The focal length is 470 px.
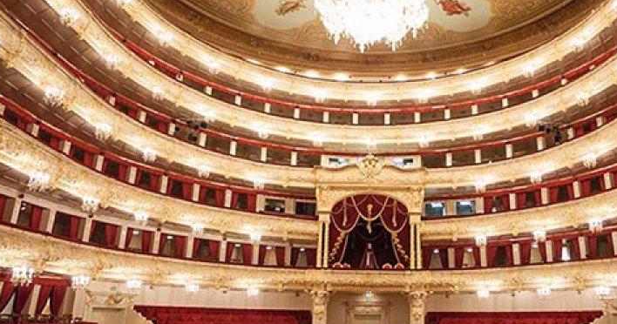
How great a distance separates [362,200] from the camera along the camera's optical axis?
26.6m

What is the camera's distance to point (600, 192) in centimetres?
2009

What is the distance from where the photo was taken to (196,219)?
2450 cm

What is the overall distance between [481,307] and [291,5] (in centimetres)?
2001

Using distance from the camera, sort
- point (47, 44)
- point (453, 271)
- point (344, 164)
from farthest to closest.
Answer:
point (344, 164) > point (453, 271) > point (47, 44)

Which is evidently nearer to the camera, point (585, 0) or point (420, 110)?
point (585, 0)

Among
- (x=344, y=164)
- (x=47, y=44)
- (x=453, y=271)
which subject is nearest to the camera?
(x=47, y=44)

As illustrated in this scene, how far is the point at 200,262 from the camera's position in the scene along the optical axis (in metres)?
23.8

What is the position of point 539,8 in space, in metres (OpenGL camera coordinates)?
(13.18, 8.81, -24.93)

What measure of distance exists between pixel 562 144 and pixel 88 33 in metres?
22.3

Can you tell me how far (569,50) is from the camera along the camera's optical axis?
2308 cm

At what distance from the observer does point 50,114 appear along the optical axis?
66.8 ft

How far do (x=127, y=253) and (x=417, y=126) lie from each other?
17.4m

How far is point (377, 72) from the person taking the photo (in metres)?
31.8

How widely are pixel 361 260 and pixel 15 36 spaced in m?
19.8

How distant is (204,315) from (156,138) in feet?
29.3

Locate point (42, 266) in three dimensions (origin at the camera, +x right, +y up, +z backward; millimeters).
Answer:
(-8563, -3412, -16967)

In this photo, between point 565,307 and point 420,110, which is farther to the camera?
point 420,110

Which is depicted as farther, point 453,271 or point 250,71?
point 250,71

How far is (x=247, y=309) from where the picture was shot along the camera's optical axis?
2563 cm

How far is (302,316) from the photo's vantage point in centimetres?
2605

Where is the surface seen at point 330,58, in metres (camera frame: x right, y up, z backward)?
(1.64, 7.09, -31.96)

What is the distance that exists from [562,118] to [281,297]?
60.0 feet
